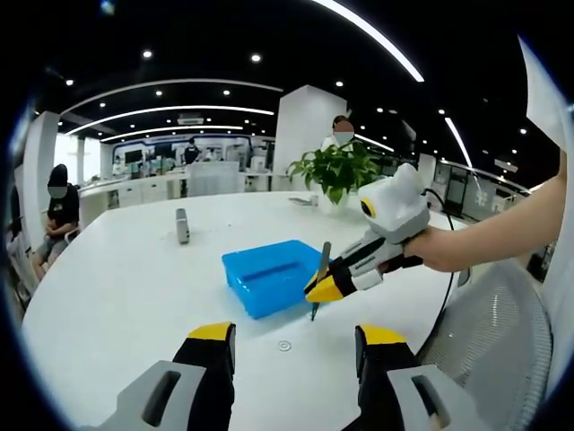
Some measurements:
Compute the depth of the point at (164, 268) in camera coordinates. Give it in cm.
32.3 cm

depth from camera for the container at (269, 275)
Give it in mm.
352 mm

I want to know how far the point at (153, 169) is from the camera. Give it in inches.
148.9 in

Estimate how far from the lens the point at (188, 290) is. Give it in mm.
281 mm

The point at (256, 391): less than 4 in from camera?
No

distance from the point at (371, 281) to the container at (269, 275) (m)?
0.209 m

